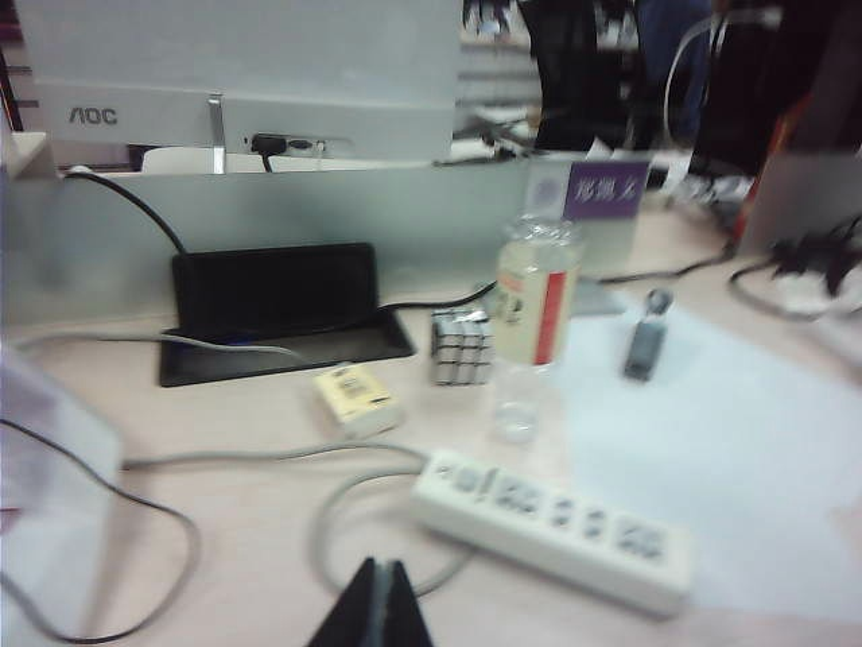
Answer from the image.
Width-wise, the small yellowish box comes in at 5.7 centimetres.
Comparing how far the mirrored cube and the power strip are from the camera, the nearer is the power strip.
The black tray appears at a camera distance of 70.1 centimetres.
